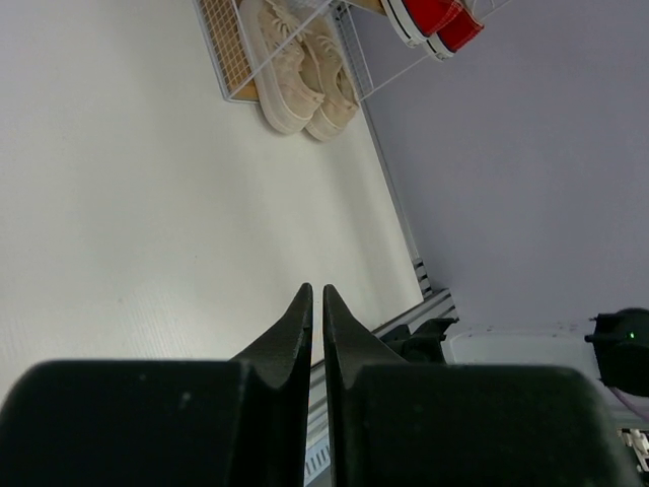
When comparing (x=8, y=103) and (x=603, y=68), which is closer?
(x=8, y=103)

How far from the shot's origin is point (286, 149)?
0.677 m

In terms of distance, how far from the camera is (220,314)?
51.6 cm

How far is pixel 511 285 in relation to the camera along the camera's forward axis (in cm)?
84.2

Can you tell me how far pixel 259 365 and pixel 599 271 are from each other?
84.1 centimetres

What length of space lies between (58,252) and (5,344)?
0.319ft

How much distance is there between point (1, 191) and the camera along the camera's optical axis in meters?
0.385

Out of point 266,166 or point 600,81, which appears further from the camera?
point 600,81

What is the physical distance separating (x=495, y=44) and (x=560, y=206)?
338 mm

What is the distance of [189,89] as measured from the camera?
0.569 meters

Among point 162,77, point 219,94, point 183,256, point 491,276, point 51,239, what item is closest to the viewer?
point 51,239

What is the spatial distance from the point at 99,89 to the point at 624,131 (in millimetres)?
806

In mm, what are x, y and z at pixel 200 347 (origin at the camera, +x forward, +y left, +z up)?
(487, 154, -125)

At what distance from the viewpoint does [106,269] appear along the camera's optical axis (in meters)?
0.434

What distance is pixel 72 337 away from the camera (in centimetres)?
39.6

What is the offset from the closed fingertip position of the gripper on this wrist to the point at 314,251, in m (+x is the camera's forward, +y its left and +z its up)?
(0.515, 0.014, 0.009)

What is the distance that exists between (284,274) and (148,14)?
416 millimetres

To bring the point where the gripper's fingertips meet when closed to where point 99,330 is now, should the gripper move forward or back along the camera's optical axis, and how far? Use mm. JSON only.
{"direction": "forward", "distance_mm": 265}

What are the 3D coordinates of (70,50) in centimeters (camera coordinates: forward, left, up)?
(46.6, 30.2, 23.1)

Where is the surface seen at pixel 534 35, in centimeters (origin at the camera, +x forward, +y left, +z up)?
(72.3, -38.5, 38.7)

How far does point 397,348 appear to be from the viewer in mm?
646

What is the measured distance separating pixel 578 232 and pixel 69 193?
819 mm

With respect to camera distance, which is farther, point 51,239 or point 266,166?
point 266,166

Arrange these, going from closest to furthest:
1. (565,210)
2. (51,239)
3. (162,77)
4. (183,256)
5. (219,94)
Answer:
(51,239)
(183,256)
(162,77)
(219,94)
(565,210)

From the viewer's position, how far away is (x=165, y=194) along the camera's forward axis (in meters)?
0.504

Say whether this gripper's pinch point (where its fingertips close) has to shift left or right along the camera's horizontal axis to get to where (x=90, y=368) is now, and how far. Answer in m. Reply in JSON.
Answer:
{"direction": "left", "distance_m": 0.017}

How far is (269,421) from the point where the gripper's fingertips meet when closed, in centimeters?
10.0
